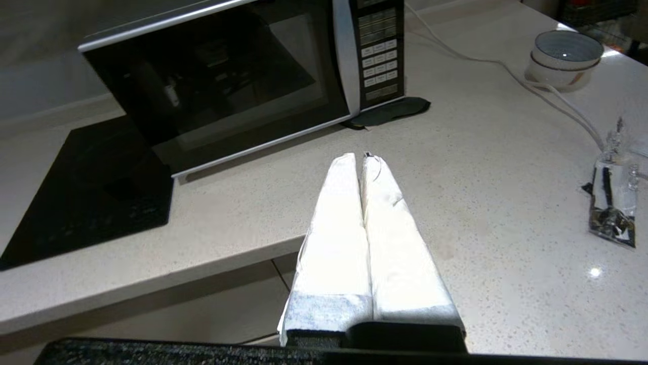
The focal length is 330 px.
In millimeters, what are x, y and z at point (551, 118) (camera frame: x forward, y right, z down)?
(578, 410, -118)

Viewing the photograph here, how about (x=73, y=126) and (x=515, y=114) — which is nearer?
(x=515, y=114)

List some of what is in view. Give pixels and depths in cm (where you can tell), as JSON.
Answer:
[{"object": "white bowl", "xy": [564, 59], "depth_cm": 56.7}, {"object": "white cable", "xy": [546, 97]}]

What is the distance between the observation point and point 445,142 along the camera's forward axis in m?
0.587

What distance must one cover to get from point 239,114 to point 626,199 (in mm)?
609

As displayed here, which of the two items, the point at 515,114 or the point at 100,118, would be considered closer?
the point at 515,114

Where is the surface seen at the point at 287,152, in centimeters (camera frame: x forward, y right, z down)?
(65.5, -7.5, -6.2)

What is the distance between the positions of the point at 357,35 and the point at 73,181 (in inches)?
28.15

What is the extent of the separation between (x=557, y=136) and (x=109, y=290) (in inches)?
31.28

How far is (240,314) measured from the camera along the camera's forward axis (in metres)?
0.624

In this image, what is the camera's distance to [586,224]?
0.444 metres

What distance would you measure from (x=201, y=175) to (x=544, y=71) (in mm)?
692

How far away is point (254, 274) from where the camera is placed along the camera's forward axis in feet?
1.809

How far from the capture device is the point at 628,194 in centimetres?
45.4

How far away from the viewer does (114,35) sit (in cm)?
43.2

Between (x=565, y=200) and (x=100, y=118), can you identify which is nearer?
(x=565, y=200)

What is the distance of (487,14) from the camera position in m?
0.853

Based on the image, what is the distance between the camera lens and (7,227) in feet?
2.234
